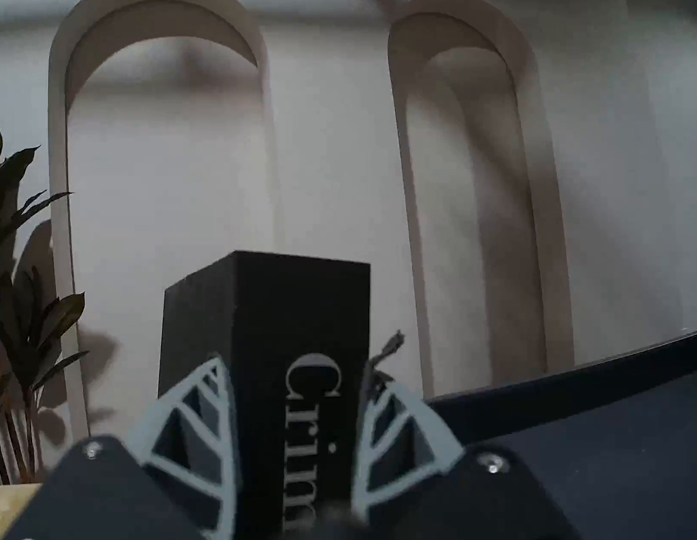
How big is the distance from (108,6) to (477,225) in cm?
185.3

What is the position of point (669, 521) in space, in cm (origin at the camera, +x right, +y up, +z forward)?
(24.2, -18.5, 27.3)

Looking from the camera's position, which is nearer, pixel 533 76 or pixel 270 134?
pixel 270 134

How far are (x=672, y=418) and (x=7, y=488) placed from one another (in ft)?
2.78

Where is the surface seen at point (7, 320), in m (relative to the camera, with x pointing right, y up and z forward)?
(-1.038, -0.163, 1.100)

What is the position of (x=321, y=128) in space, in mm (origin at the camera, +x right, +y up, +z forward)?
(-91, 535, 1556)

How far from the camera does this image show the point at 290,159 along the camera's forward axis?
1513 mm

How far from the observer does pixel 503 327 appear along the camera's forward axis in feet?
6.64

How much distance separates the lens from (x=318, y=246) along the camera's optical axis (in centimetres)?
153.9

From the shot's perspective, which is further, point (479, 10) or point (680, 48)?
point (680, 48)

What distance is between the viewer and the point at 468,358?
195.5 centimetres

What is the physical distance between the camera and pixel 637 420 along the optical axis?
45.0cm

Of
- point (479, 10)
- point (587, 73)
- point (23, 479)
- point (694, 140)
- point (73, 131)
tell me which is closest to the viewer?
point (23, 479)

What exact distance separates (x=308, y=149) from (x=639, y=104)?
1885mm

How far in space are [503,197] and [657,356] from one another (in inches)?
63.36

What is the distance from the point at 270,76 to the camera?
4.902 feet

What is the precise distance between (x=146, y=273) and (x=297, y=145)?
0.76m

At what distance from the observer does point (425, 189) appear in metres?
1.92

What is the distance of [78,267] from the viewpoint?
1429mm

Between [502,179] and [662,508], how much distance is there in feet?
6.34

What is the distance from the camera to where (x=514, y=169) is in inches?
81.75

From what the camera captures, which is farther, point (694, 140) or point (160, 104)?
point (694, 140)

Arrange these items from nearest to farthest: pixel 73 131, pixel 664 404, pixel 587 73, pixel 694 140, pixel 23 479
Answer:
pixel 664 404
pixel 23 479
pixel 73 131
pixel 587 73
pixel 694 140
